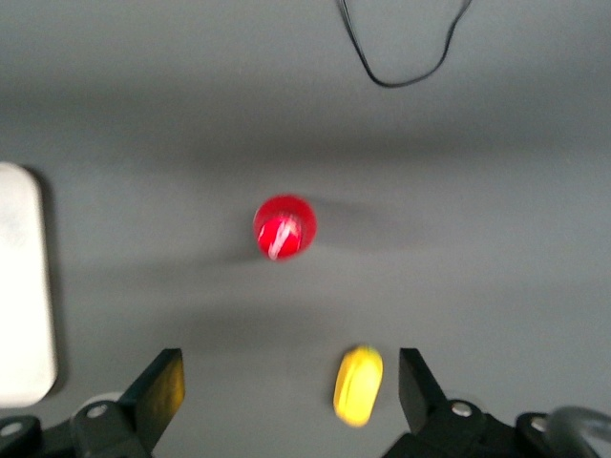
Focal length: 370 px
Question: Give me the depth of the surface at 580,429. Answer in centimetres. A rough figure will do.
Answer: about 14 centimetres

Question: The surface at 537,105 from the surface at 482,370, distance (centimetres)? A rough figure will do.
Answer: about 31 centimetres

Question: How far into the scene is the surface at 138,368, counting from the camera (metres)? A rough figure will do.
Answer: about 0.41 metres

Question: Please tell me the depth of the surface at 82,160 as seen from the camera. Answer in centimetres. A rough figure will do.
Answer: about 39 centimetres

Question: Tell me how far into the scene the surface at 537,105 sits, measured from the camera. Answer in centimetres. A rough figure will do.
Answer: about 40 centimetres

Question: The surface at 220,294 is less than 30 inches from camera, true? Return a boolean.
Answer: true

